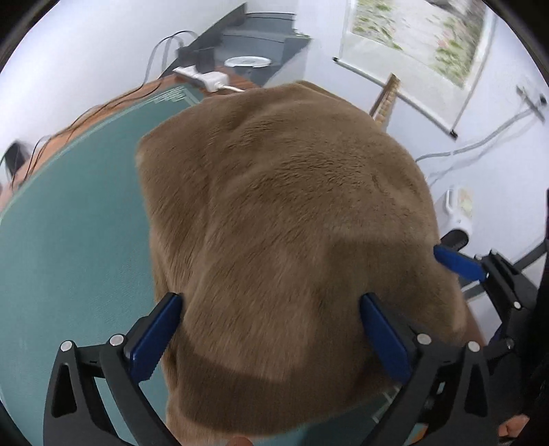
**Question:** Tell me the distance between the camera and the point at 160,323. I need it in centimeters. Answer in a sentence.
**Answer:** The range from the camera to the point at 160,323 is 7.6 centimetres.

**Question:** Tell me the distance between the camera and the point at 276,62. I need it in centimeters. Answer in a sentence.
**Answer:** The range from the camera to the point at 276,62 is 107.8 centimetres.

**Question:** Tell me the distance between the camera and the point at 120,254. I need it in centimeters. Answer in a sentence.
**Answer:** The range from the camera to the point at 120,254 is 22.1 centimetres.

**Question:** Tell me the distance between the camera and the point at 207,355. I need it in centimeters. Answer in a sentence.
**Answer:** The range from the camera to the point at 207,355 is 7.6 centimetres.

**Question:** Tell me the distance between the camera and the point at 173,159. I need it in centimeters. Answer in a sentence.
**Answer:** The range from the camera to the point at 173,159 is 11.2 centimetres.

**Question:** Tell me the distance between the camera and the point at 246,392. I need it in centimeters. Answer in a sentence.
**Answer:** The range from the camera to the point at 246,392 is 7.2 centimetres.

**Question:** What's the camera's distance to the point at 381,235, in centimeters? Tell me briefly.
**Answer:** The point at 381,235 is at a depth of 9.3 centimetres.

